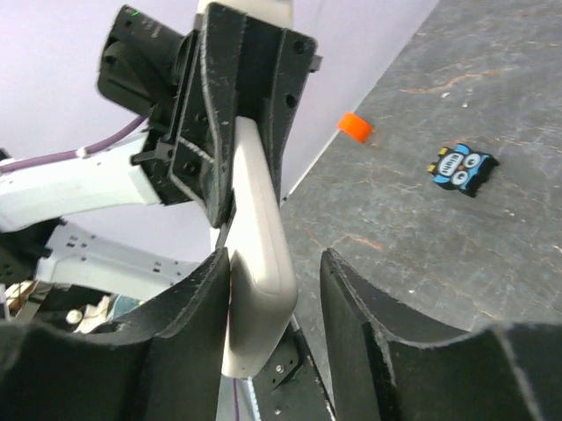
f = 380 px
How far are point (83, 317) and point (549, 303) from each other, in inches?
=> 55.0 in.
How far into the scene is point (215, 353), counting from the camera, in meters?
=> 0.102 m.
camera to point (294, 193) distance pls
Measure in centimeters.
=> 75.0 cm.
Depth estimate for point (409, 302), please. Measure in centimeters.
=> 42.6 cm.
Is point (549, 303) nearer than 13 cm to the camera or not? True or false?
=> False.
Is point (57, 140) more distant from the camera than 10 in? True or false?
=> True.
